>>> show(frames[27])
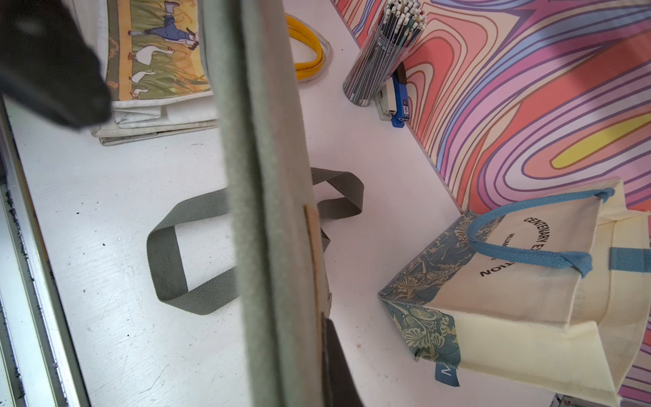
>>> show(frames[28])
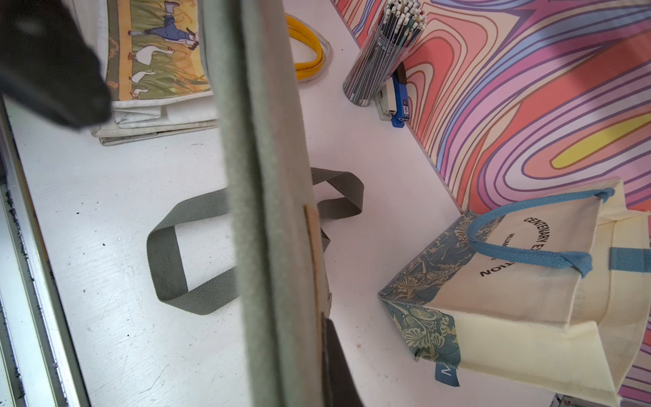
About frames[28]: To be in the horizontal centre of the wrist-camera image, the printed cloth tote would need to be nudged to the left.
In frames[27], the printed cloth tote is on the right.
